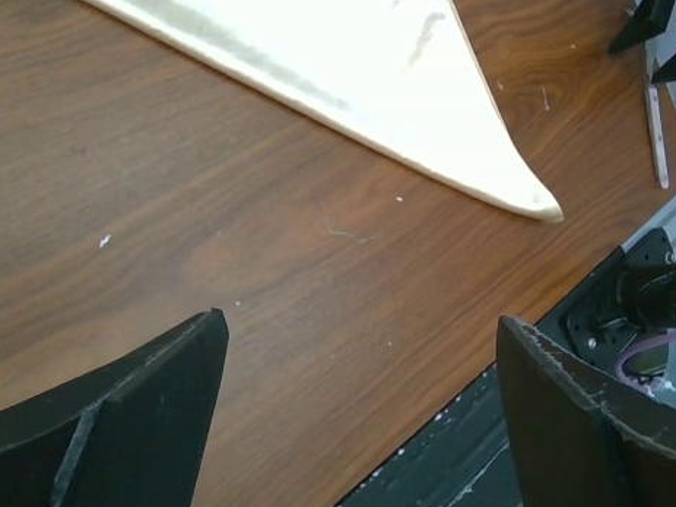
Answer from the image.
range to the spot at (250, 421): 0.38 metres.
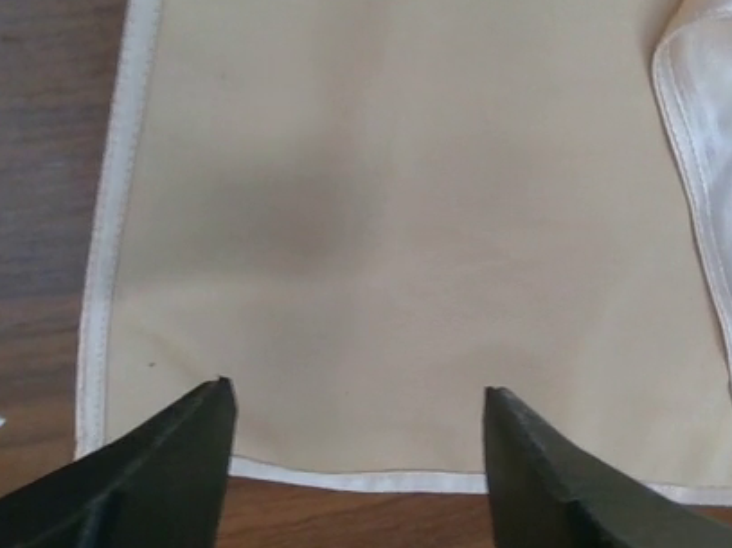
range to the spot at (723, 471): 0.29 metres.
